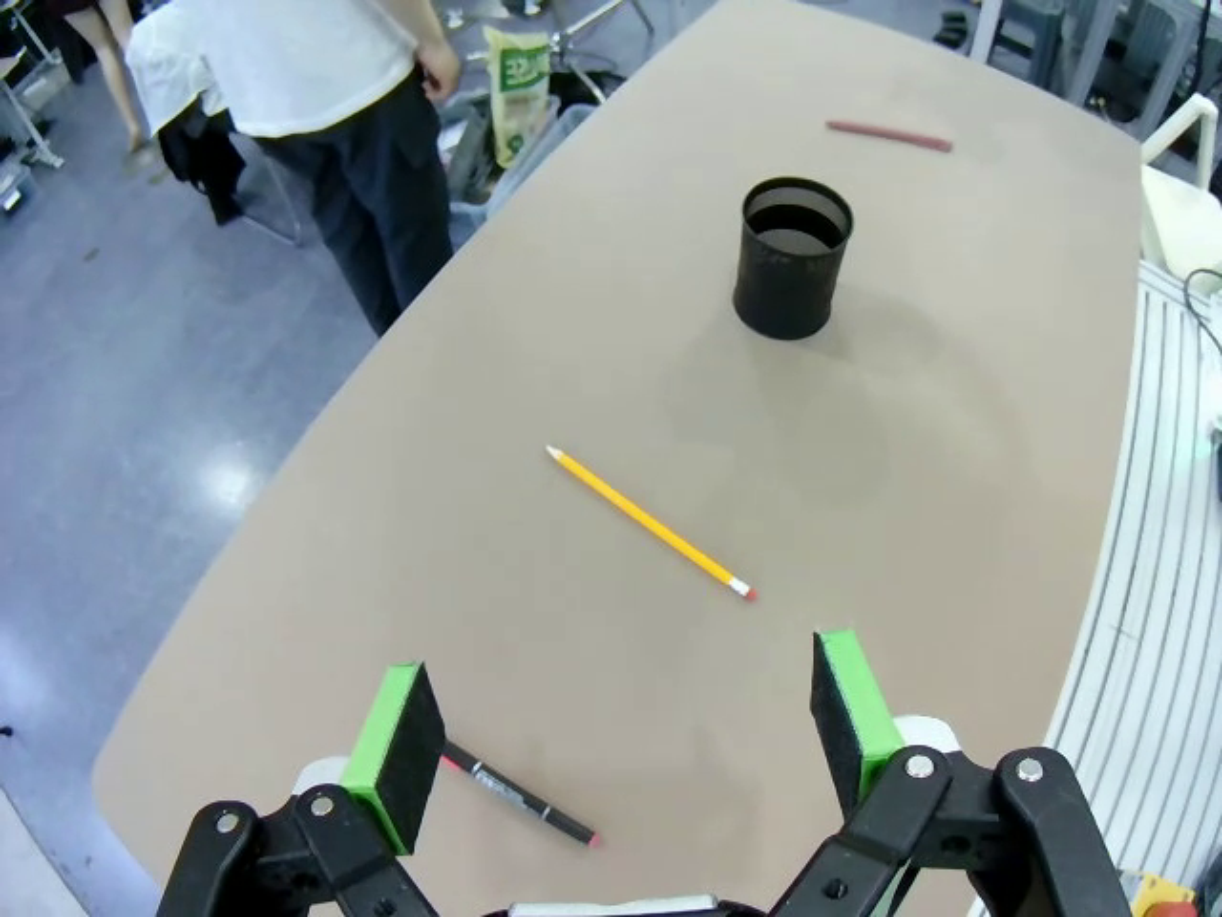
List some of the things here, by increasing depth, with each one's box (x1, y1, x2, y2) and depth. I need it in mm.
1. black marker: [443, 739, 601, 848]; 413 mm
2. white chair: [1142, 94, 1222, 292]; 832 mm
3. green and white bag: [483, 27, 550, 168]; 1650 mm

